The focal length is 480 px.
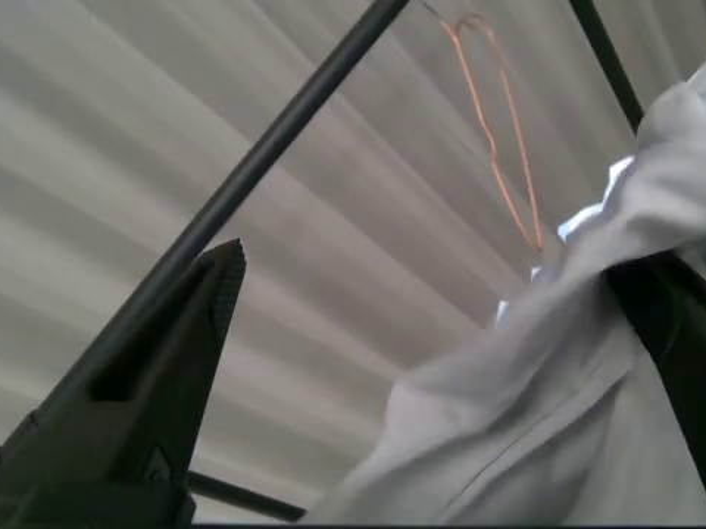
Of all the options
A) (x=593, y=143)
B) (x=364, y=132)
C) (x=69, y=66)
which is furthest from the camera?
(x=593, y=143)

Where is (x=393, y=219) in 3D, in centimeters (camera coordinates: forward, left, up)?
(119.4, -10.3, 11.4)

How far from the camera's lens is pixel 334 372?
4.223ft

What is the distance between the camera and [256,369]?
118.9 centimetres

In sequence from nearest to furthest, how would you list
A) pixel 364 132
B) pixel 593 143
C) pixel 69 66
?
pixel 69 66 → pixel 364 132 → pixel 593 143

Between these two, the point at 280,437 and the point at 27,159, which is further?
the point at 280,437

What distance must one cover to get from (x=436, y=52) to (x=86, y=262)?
0.870 m

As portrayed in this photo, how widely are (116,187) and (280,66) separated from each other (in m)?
0.391

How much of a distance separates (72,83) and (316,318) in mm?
699

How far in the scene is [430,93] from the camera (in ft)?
3.638

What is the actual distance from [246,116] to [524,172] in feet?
2.500

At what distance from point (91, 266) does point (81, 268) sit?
1.8cm

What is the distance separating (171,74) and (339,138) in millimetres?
361

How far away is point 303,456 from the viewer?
1.326 m

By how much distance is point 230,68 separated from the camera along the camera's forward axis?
0.915 m

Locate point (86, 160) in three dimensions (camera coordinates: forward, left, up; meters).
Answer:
(0.878, 0.479, 0.187)

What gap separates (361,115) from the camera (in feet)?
3.509

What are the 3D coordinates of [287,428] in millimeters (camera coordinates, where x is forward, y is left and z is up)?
(1292, 176, -445)

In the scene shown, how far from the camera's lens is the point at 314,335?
1.222 m

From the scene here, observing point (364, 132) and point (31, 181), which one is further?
point (364, 132)

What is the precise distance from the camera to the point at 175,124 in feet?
3.001

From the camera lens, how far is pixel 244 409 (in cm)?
122.1

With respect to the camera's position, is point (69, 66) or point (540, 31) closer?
point (69, 66)
